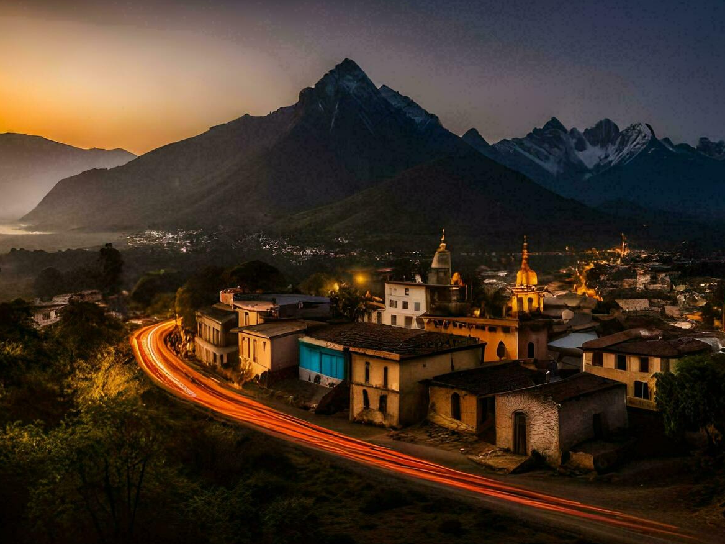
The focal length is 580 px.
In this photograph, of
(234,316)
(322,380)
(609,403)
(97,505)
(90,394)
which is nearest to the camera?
(97,505)

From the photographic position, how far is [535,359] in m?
46.3

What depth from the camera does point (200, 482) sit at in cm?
2548

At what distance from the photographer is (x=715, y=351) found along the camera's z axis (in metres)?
40.4

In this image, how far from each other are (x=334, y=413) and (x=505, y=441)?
45.5 feet

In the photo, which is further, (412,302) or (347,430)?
(412,302)

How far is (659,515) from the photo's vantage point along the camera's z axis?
22888mm

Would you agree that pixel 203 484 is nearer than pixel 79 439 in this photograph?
No

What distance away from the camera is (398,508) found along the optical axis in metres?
24.9

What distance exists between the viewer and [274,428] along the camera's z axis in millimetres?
36662

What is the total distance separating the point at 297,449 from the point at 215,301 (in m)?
45.6

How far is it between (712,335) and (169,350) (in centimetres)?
5419

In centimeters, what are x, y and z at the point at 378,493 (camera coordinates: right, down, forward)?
(74, 1002, 2625)

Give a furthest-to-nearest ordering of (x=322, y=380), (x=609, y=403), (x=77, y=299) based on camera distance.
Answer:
(x=77, y=299) > (x=322, y=380) > (x=609, y=403)

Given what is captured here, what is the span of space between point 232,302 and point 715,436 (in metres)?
44.3

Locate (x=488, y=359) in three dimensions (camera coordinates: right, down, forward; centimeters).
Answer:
(1014, 711, 4697)

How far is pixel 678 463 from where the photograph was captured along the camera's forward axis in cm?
2869

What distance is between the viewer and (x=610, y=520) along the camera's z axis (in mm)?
22625

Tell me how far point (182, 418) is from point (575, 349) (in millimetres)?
32593

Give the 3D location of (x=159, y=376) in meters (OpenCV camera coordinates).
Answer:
(-17.70, 9.11, 50.18)

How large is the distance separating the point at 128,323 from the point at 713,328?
260ft

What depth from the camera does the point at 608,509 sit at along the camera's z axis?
23.7 meters

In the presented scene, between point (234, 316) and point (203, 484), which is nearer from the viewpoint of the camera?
point (203, 484)
